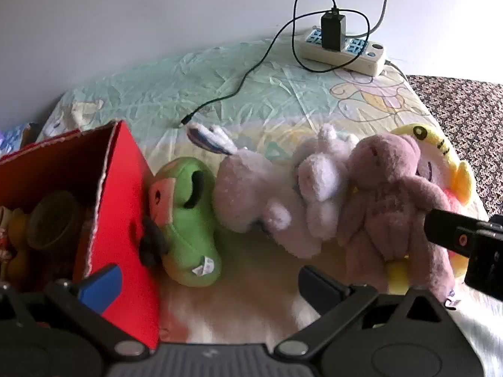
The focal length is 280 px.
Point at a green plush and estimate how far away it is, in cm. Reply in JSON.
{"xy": [181, 224], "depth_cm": 24.1}
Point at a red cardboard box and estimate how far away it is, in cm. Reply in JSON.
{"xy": [109, 182], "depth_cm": 20.7}
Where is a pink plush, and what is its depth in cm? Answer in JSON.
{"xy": [381, 221], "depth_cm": 18.1}
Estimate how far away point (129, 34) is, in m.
0.525
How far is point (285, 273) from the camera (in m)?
0.258
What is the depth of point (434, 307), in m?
0.064
